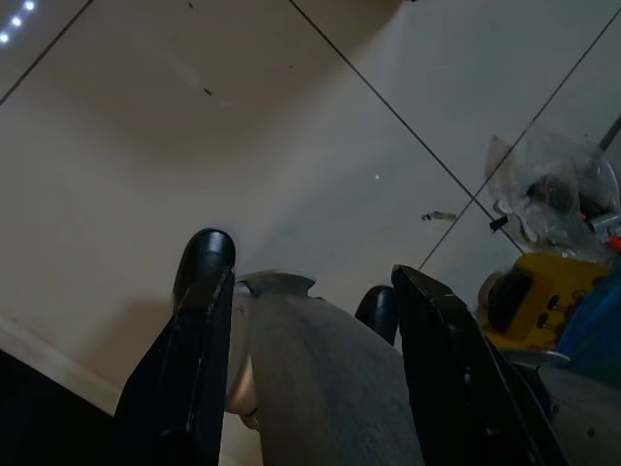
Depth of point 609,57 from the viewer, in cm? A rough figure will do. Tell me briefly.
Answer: In this image, the depth of point 609,57 is roughly 86cm.
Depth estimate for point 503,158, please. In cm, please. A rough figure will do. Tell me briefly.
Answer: Along the camera's viewing axis, point 503,158 is 80cm out.
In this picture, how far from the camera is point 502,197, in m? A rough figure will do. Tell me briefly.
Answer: Point 502,197 has a depth from the camera of 0.81m.
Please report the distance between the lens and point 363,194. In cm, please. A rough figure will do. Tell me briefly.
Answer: Point 363,194 is at a depth of 73cm.
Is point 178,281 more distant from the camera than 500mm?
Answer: yes
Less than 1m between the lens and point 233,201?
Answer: yes
